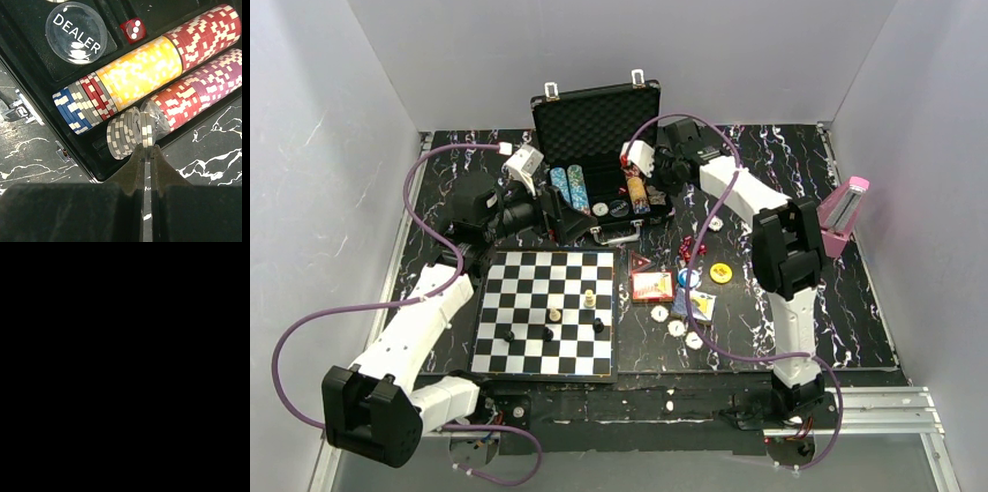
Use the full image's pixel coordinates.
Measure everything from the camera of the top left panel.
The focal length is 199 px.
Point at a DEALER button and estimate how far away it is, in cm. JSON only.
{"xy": [75, 26], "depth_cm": 16.6}
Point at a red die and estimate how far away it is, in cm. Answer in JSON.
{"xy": [132, 28], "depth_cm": 16.9}
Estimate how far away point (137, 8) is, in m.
0.176
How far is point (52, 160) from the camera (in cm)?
19.7
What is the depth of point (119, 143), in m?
0.171
